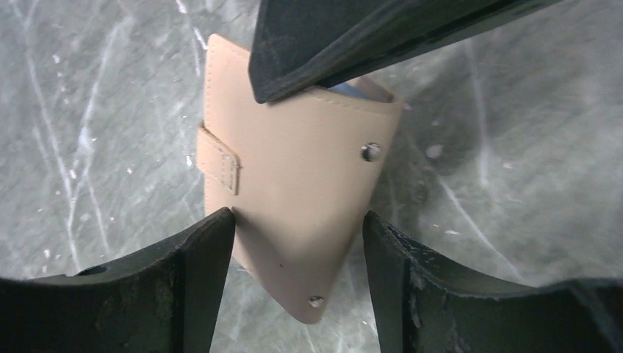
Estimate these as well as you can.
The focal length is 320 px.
How far from the camera would you say the spot at pixel (x=70, y=47) is? No need to be exact.
The depth is 0.22 m.
how much further back is the spot at pixel (x=125, y=184) compared to the spot at pixel (x=61, y=296)
No need to be exact.
0.17 m.
Range to the spot at pixel (x=431, y=256)? No need to be exact.
0.09 m.
The spot at pixel (x=98, y=212) is it farther from camera than the spot at pixel (x=581, y=123)? True or false?
true
Guess how far the spot at pixel (x=314, y=43) is from the lens. No need to be exact.
It's 0.08 m away.
how far away is the spot at pixel (x=61, y=296) from the spot at pixel (x=314, y=43)
No need to be exact.
0.07 m or so.
How far is the spot at pixel (x=581, y=123) to the spot at pixel (x=70, y=47)? No need to be exact.
My estimate is 0.32 m.
